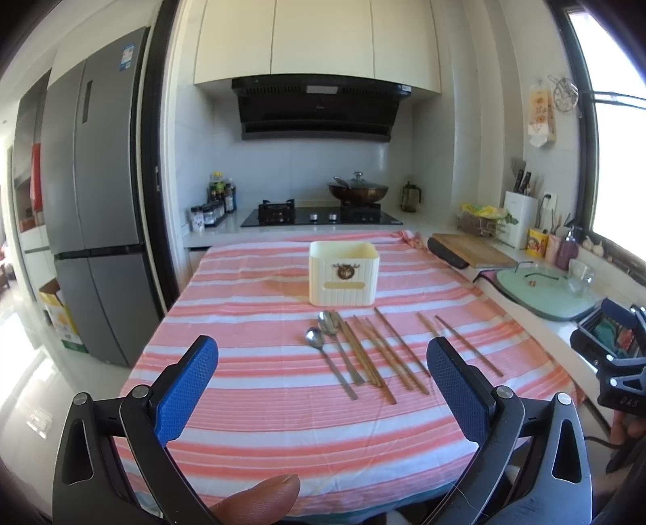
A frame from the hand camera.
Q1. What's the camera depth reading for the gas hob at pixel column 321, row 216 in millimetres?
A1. Around 1230 millimetres.

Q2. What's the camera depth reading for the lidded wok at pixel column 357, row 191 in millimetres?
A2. Around 1132 millimetres.

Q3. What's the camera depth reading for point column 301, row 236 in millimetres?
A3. Around 988 millimetres.

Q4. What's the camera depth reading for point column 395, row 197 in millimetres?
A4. Around 1559 millimetres.

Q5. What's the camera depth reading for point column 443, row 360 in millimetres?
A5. Around 90 millimetres.

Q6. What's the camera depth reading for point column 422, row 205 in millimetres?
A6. Around 1392 millimetres.

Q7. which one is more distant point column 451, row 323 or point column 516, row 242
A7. It's point column 516, row 242.

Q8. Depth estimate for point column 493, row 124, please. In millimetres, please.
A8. Point column 493, row 124 sits about 858 millimetres away.

